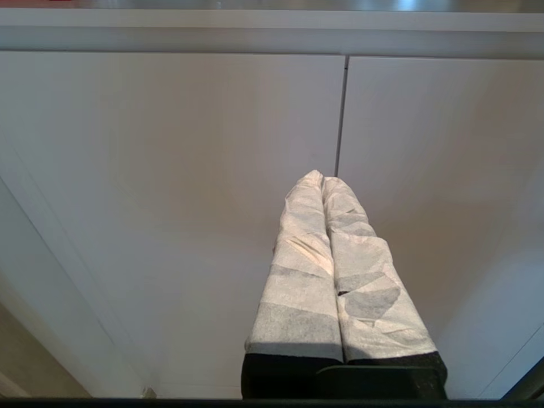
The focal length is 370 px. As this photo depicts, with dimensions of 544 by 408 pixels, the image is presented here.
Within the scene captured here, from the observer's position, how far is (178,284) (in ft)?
2.280

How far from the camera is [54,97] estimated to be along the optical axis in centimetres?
45.8

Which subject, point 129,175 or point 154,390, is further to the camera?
point 154,390

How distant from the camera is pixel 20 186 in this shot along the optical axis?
55.4 cm

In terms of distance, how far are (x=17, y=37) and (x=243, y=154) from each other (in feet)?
0.931

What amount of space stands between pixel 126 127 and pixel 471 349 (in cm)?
84.1

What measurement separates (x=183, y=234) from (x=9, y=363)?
0.316 metres

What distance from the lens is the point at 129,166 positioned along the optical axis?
1.708 ft

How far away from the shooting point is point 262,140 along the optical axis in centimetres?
48.3

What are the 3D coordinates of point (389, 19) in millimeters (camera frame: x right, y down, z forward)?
(121, -190, 374)

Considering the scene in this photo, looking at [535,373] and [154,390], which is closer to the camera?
[535,373]

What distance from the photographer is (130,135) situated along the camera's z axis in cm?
48.8

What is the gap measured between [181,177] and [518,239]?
21.09 inches

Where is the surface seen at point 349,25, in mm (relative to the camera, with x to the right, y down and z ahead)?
(81, -186, 381)

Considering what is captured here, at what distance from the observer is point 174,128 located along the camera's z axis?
478mm

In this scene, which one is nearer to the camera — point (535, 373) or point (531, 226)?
point (531, 226)

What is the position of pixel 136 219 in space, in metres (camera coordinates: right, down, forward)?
(-0.211, 0.025, 0.586)

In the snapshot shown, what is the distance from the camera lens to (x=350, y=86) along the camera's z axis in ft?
1.405

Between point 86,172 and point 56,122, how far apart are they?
0.078m

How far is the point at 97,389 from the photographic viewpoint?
78.9 cm

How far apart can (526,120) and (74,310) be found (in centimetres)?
80.3

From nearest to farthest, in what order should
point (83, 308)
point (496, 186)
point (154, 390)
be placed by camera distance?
point (496, 186) → point (83, 308) → point (154, 390)

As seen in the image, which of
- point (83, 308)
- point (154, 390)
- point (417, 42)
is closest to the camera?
point (417, 42)
